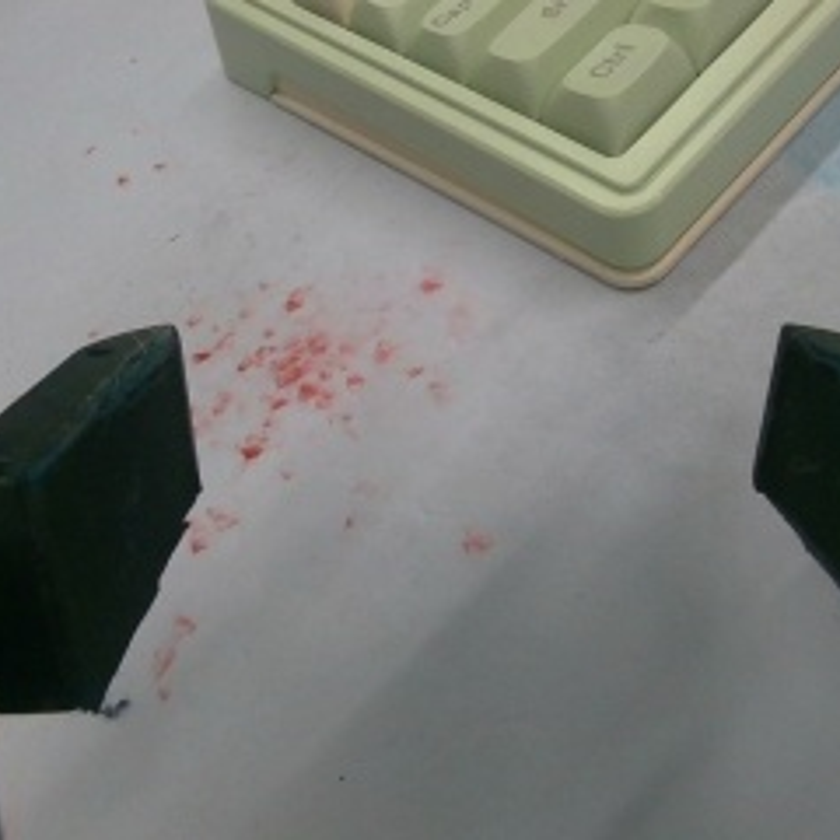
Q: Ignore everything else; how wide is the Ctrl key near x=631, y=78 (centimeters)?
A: Around 2.2 cm across.
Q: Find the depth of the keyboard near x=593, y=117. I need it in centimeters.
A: I'd estimate 13.1 cm.
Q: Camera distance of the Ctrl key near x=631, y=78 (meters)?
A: It's 0.129 m away.
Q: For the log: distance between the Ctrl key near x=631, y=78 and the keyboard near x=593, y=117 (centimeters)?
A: 0.9 cm
